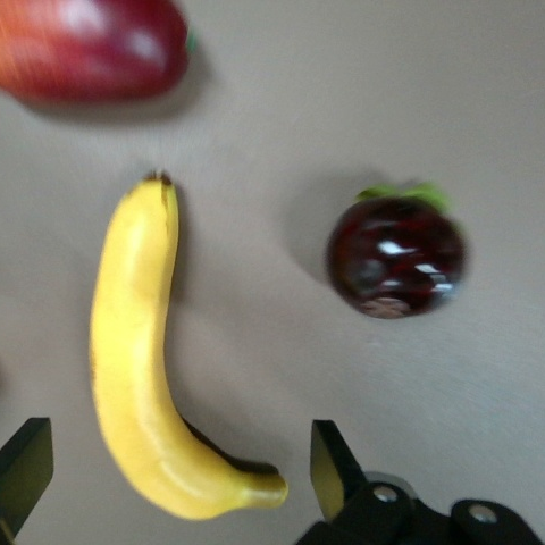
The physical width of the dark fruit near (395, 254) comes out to 2.3 inches.
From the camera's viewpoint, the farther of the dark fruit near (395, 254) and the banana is the banana.
